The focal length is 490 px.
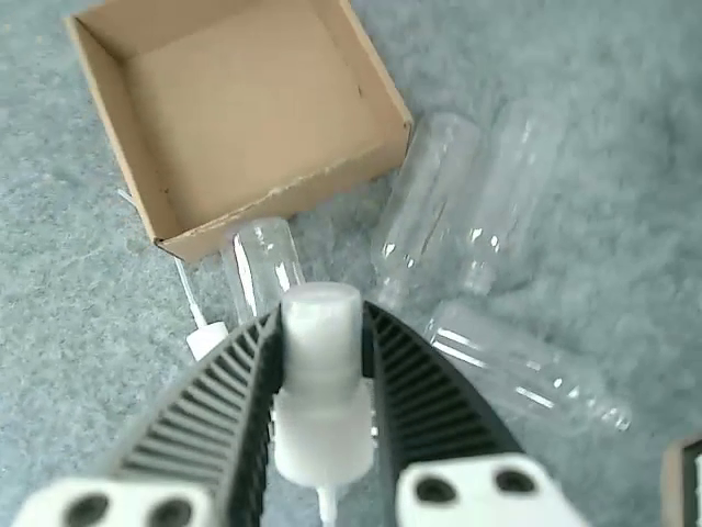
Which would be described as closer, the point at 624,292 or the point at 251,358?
the point at 251,358

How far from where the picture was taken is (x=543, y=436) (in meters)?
0.28

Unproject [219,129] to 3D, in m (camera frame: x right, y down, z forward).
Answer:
(-0.091, -0.096, 0.349)

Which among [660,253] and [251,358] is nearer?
[251,358]

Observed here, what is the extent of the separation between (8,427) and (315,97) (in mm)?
289

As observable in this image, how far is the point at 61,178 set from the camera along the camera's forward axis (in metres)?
0.35

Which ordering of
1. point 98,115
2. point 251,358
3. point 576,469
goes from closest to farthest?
point 251,358 < point 576,469 < point 98,115

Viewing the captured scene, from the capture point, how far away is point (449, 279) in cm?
30.8

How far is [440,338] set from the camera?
29.7cm

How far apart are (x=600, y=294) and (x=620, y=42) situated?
0.610 ft

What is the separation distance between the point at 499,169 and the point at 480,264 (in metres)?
0.07

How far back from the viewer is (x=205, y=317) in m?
0.31

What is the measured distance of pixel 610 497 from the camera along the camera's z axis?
266 mm

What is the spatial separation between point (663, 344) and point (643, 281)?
0.125ft

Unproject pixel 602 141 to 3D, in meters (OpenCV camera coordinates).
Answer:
(0.167, -0.082, 0.328)

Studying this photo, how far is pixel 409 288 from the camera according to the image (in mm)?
308

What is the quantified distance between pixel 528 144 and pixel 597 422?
178mm

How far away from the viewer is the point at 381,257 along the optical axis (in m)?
0.32

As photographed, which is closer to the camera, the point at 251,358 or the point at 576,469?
the point at 251,358

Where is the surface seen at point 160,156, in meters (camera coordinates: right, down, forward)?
(-0.131, -0.076, 0.345)

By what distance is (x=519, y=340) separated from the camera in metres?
0.29

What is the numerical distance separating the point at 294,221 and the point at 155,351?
0.392ft

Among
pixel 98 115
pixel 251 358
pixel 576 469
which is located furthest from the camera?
pixel 98 115
